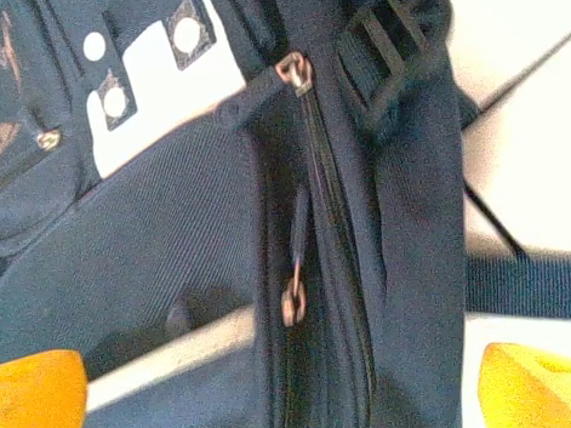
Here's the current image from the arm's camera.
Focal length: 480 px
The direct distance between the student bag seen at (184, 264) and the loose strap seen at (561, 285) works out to 16 cm.
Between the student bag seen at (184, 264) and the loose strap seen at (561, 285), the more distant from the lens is the student bag.
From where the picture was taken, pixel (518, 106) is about 18 cm away.
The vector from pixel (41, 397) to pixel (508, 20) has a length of 20 cm.
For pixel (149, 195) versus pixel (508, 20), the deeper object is pixel (149, 195).
